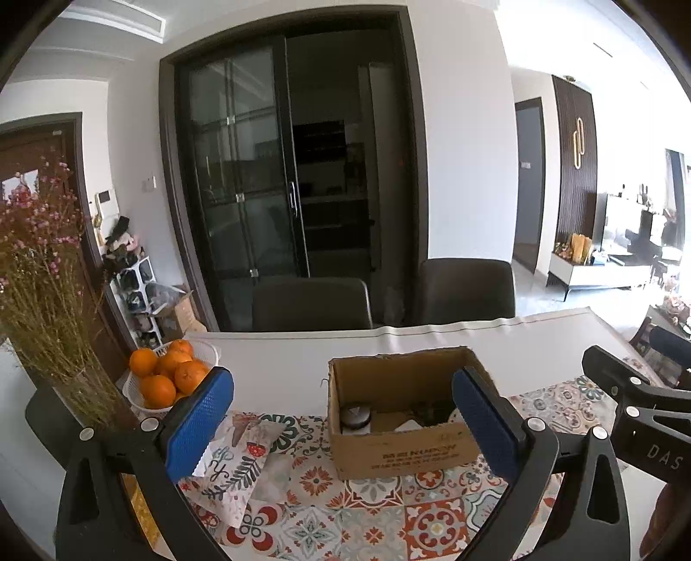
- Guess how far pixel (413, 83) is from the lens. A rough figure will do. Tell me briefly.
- Roughly 1041 millimetres.
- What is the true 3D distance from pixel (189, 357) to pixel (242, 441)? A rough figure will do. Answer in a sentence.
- It's about 244 millimetres.
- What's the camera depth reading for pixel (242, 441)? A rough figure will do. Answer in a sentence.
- The camera is 368 millimetres from pixel (242, 441).
